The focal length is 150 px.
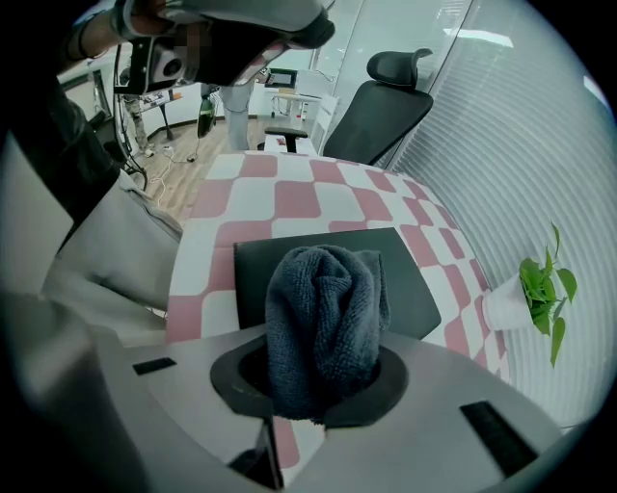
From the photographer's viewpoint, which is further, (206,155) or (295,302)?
(206,155)

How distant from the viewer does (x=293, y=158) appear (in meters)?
0.274

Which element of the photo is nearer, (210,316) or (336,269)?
(336,269)

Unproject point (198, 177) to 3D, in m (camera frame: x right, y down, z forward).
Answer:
(-1.206, -0.740, 1.244)

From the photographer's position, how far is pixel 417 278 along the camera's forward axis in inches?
6.43

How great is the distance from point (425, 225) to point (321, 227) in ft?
0.783

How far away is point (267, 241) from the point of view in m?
0.147

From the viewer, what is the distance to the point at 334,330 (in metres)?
0.062

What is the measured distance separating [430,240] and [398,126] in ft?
1.249

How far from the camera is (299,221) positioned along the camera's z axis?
0.186 metres

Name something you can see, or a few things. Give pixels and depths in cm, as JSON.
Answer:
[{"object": "cloth", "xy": [323, 313], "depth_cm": 6.6}, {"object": "notebook", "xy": [416, 288], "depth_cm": 15.5}]

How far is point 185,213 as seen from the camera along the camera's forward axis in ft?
3.296

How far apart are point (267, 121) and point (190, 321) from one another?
10.172 feet

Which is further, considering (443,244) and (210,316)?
(443,244)

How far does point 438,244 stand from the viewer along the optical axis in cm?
23.7

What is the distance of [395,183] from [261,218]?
1.123 feet

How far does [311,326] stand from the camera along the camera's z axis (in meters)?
0.066

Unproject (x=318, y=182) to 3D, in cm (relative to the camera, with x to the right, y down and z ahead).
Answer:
(1.4, -11.3, 24.4)
